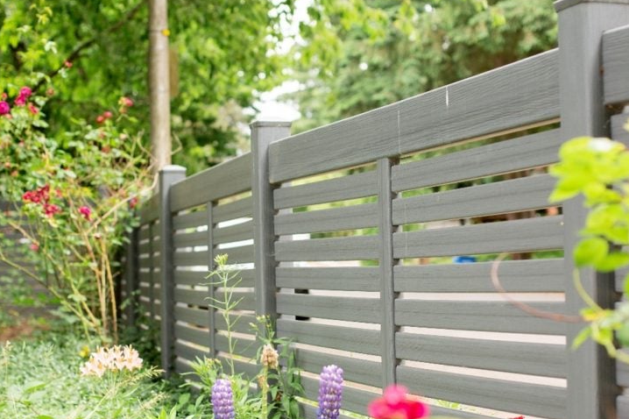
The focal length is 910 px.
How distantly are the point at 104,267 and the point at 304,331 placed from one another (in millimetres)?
3505

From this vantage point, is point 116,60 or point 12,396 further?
point 116,60

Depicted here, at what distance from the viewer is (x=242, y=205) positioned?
479 cm

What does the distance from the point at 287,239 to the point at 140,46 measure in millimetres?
7899

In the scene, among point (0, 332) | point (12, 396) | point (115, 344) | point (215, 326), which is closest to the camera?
point (12, 396)

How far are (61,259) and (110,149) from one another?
1.03 metres

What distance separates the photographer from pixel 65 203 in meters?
8.06

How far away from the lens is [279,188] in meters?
4.31

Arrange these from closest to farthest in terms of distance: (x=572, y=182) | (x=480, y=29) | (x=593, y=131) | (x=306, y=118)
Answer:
(x=572, y=182) < (x=593, y=131) < (x=480, y=29) < (x=306, y=118)

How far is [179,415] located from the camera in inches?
191

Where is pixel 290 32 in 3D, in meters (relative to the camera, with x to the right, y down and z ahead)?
(-0.32, -2.31, 11.96)

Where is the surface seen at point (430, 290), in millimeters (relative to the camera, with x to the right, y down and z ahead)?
(377, 263, 2938)

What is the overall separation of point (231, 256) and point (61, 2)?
7.29m

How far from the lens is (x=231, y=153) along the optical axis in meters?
17.0

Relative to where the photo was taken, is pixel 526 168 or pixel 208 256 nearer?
pixel 526 168

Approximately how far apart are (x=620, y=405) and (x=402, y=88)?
16.3 m

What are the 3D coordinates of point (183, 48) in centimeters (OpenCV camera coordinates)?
(-183, -225, 1276)

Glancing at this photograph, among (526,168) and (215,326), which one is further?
(215,326)

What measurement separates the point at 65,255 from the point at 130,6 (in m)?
5.91

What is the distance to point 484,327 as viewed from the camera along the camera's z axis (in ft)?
8.73

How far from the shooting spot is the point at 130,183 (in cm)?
749

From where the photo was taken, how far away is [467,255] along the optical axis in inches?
110

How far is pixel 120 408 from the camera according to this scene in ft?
14.2
